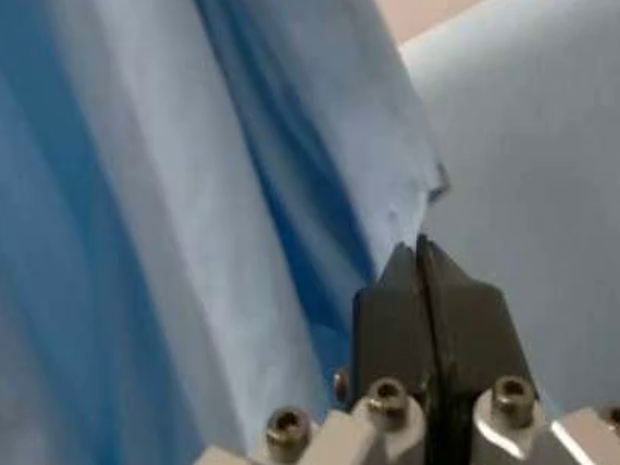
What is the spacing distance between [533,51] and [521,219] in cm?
12.7

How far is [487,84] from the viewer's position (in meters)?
0.50

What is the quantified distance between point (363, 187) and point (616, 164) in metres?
0.39

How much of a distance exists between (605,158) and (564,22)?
0.10 meters

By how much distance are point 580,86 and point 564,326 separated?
0.617 ft

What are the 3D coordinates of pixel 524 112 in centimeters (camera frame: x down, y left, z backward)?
(-9.0, -21.4, -48.1)

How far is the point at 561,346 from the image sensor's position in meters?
0.51

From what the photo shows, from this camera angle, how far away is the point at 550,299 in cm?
50.5

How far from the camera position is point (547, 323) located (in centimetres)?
51.1

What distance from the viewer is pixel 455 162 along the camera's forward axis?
53.0 centimetres

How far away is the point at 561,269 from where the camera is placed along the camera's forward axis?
0.49 m

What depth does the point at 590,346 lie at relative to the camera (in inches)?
19.33

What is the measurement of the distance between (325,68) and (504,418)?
10.5 cm

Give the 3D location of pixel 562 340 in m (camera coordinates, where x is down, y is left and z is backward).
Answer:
(0.087, -0.274, -0.506)

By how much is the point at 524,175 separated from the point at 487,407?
1.483 ft

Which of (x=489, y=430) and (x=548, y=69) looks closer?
(x=489, y=430)

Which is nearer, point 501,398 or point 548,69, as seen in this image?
point 501,398

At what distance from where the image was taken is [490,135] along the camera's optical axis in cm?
50.5

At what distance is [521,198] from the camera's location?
0.50 m

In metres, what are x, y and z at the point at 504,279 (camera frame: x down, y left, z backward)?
(0.038, -0.215, -0.529)
